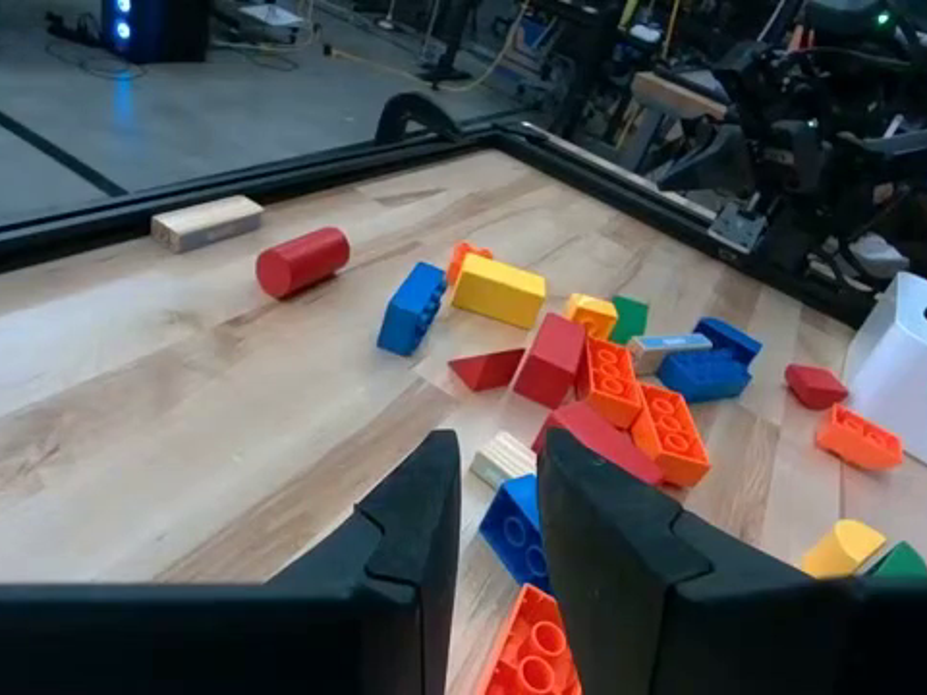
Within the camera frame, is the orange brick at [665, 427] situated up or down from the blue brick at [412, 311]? down
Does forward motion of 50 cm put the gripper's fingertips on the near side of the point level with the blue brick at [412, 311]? no
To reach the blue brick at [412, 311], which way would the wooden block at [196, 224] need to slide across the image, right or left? right
